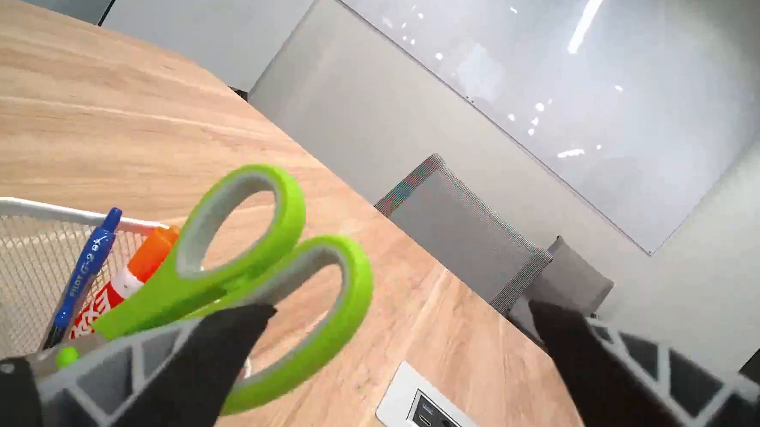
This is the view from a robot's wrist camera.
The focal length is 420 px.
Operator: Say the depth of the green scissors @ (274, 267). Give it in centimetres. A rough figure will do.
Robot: 11 cm.
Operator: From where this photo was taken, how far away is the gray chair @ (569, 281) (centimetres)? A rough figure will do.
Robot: 241 cm.
